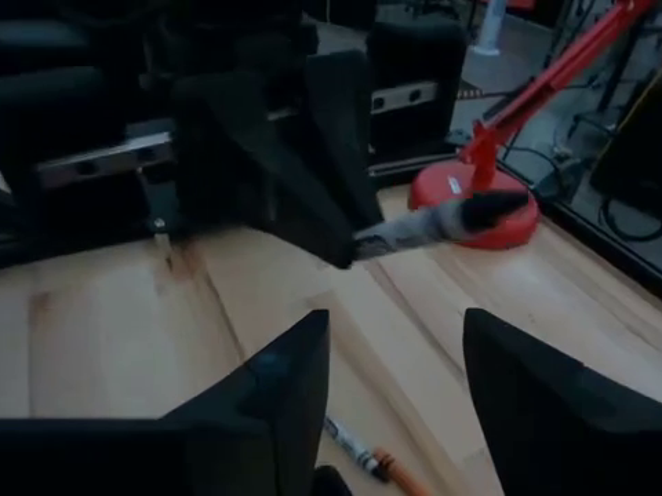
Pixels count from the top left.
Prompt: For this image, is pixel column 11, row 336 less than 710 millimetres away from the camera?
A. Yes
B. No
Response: A.

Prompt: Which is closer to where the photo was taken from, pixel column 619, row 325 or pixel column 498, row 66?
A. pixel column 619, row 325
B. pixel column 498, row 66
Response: A.

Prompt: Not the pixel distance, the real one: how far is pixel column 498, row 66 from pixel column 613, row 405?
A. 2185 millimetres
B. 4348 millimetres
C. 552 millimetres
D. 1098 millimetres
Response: B.

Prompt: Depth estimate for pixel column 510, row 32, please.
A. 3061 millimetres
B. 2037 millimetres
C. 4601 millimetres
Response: C.

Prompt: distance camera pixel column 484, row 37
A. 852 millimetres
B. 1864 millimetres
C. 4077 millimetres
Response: C.

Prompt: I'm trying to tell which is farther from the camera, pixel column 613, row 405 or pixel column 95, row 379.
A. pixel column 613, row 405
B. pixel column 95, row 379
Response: B.

